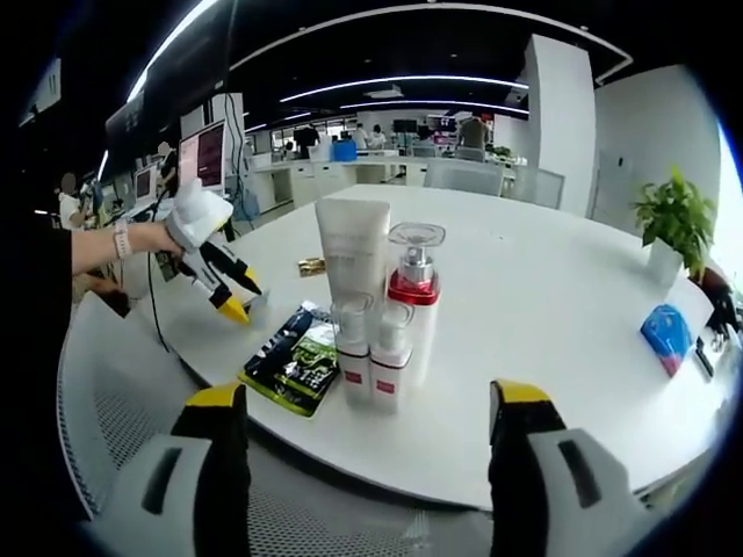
Could you tell me how long the white tube is in the real world, in cm? Number only. 7.0
